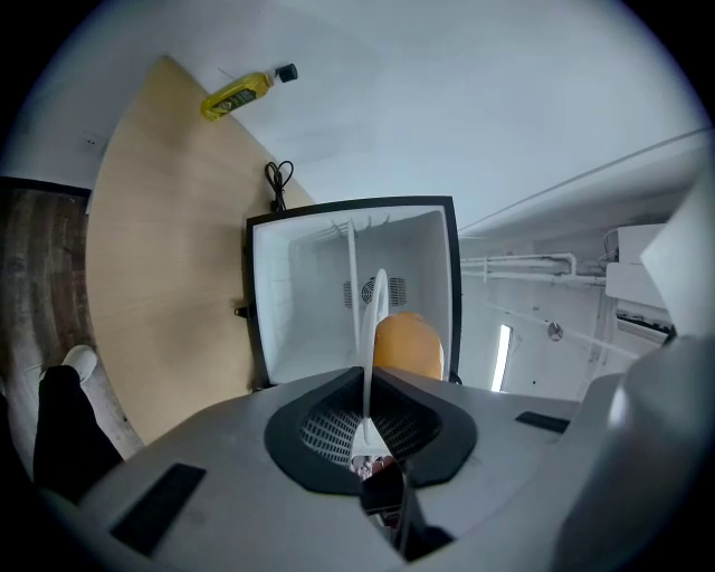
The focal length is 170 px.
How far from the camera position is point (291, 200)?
0.581 m

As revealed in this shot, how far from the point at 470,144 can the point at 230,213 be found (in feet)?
2.409

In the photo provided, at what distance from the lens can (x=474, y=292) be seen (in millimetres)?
3584

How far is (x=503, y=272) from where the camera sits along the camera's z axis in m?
1.789

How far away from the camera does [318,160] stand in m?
0.514

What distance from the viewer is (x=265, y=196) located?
42.3cm

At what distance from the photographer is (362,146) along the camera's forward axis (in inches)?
18.20

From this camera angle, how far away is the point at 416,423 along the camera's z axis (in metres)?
0.064

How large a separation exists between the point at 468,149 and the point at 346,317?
0.718 m

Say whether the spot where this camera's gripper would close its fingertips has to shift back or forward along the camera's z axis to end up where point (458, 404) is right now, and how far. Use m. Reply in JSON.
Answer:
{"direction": "back", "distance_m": 0.054}

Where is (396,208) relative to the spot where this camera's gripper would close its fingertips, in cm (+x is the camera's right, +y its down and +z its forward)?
(6.0, -20.1, 19.7)

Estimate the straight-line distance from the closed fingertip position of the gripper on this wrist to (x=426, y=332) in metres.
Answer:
0.046

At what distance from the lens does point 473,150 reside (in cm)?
43.6

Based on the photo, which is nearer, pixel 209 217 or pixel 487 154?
pixel 209 217

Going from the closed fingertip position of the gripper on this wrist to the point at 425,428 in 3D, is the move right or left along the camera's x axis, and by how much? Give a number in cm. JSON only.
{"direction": "right", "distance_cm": 2.0}

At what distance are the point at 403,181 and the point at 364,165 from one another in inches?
9.20

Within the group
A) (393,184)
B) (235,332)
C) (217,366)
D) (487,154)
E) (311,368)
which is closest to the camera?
(217,366)

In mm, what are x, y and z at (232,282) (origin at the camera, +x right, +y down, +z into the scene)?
(-275, -5, 313)

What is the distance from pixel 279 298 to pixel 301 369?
18.3 cm

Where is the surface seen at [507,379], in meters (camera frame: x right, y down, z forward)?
(2.417, 1.564, 2.036)

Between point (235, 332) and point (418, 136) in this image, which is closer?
point (235, 332)

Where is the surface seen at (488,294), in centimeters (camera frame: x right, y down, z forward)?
(268.8, 20.6, 305.8)

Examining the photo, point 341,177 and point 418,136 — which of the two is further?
point 341,177

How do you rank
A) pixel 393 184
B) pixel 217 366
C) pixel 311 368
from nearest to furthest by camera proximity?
pixel 217 366, pixel 311 368, pixel 393 184

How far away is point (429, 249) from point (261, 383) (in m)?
0.507

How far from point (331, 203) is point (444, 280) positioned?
10.68 inches

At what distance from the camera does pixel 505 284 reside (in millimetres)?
2567
